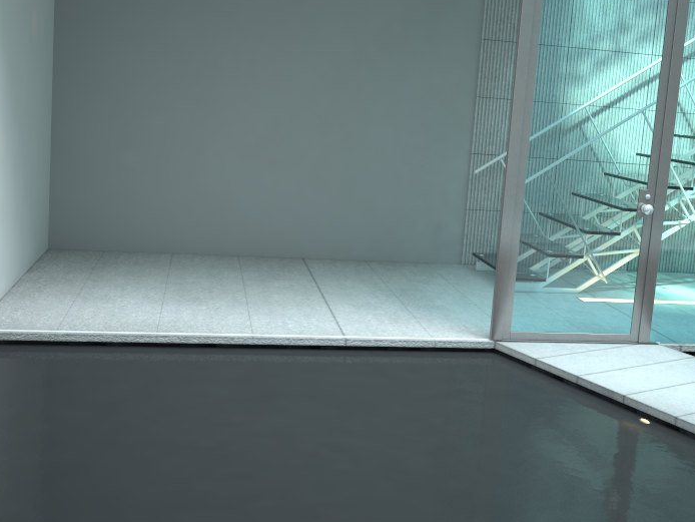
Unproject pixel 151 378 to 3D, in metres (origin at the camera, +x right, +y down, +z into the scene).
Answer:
(-0.81, 0.49, 3.77)

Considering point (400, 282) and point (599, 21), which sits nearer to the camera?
point (599, 21)

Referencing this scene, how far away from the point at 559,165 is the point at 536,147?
15 cm

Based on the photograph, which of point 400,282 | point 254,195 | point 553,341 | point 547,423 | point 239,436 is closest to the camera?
point 239,436

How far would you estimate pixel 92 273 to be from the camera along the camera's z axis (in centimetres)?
536

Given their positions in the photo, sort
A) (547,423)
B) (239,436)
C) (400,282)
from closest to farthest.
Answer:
(239,436), (547,423), (400,282)

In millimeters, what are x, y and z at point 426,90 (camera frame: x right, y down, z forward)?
(552, -1195, 6158)

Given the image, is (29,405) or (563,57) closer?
(29,405)

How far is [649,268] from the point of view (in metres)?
4.51

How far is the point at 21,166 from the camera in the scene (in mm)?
4961

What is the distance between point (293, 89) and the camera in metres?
6.02

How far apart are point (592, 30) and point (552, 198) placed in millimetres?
845

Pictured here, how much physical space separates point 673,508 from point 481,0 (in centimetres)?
417

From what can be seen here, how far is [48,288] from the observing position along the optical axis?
4928mm

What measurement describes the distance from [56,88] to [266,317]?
2.34 meters

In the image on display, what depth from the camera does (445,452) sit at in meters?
3.19

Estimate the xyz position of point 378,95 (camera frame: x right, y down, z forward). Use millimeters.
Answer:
(212, -1149, 6116)

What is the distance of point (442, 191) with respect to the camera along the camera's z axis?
6323 millimetres

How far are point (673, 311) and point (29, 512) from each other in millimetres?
3310

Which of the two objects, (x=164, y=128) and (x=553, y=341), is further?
(x=164, y=128)

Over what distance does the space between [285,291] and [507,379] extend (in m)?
1.65

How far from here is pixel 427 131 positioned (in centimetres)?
622

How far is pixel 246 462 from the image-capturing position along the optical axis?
9.87 feet
